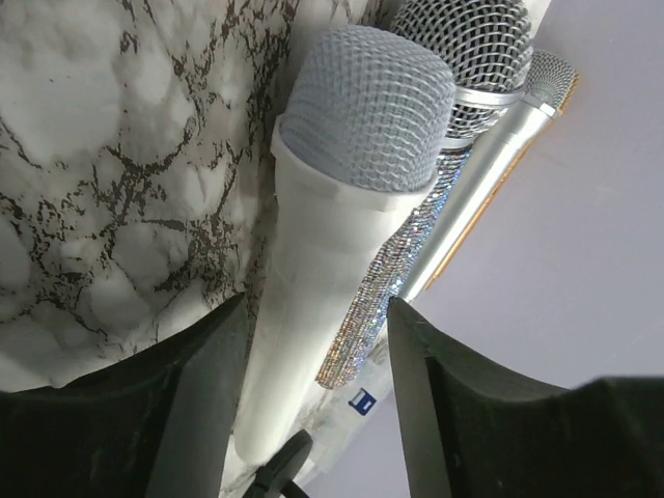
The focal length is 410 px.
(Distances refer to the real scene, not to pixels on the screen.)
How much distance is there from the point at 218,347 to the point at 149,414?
0.130ft

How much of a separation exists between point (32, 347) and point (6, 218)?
3.7cm

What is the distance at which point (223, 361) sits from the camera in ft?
0.38

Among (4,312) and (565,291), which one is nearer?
(4,312)

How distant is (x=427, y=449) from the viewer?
0.276 feet

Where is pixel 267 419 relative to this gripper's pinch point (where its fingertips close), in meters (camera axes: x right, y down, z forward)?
(-0.027, 0.062, 0.049)

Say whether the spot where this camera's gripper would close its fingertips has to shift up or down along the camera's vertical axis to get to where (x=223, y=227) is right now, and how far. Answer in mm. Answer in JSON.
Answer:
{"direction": "up", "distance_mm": 27}

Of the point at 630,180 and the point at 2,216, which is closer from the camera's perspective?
the point at 2,216

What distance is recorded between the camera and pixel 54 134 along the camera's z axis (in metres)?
0.07

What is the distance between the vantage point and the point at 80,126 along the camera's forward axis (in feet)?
0.26

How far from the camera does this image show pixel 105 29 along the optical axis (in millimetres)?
72

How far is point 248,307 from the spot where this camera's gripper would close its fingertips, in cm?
4.4

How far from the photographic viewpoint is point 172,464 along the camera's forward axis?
3.14 inches

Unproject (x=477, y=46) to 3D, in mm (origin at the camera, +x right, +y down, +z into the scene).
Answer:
(42, -61, 118)

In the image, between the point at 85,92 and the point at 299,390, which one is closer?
the point at 85,92

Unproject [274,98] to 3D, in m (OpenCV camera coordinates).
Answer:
(-0.017, -0.045, 0.117)

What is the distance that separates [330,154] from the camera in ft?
0.35

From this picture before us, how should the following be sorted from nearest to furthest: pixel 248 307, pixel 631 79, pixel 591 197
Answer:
pixel 248 307 < pixel 631 79 < pixel 591 197

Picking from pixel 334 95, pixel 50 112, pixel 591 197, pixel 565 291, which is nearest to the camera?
pixel 50 112

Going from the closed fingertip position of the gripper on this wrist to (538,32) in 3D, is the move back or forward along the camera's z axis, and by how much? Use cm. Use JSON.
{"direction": "forward", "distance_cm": 17.9}

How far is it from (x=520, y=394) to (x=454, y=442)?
13 millimetres

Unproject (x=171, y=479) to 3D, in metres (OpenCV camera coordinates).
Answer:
(-0.032, 0.045, 0.080)

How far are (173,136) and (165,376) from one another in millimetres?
55

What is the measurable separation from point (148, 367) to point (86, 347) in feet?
0.14

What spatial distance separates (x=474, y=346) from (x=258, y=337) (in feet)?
1.66

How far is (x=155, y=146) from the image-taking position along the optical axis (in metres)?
0.09

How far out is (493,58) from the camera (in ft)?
0.40
